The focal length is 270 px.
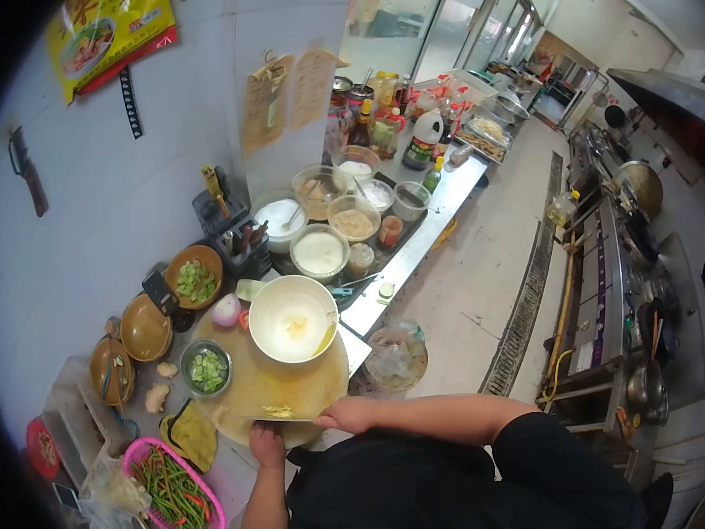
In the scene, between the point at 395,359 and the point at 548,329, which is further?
the point at 548,329

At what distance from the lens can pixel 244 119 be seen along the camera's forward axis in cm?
52.6

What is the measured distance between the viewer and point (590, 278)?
142.2 cm

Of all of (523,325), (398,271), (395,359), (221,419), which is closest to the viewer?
(221,419)

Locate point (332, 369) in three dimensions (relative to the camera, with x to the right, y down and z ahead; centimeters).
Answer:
(-5.4, 26.2, 64.3)

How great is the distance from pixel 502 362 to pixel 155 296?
6.143ft

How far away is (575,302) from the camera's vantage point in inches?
70.99

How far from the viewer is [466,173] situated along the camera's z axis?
119.3 cm

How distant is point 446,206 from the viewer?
1017 mm

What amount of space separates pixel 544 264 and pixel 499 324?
933 mm

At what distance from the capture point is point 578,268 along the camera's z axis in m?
1.993

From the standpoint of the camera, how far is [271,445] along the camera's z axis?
0.473m

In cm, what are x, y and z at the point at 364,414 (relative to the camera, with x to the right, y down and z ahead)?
(1.4, 27.1, 43.7)

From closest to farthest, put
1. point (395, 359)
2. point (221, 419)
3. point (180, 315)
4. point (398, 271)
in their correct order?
point (221, 419), point (180, 315), point (398, 271), point (395, 359)

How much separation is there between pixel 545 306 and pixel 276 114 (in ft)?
7.375

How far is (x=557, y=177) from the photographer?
9.789 ft

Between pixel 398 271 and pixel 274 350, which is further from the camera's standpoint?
pixel 398 271

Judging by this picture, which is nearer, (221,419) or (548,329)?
(221,419)

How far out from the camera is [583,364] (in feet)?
3.441

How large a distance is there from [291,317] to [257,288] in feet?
0.383

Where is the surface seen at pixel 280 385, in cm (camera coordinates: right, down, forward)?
(-18.4, 29.6, 60.8)

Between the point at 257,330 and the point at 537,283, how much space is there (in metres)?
2.215

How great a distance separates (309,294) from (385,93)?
95.5cm
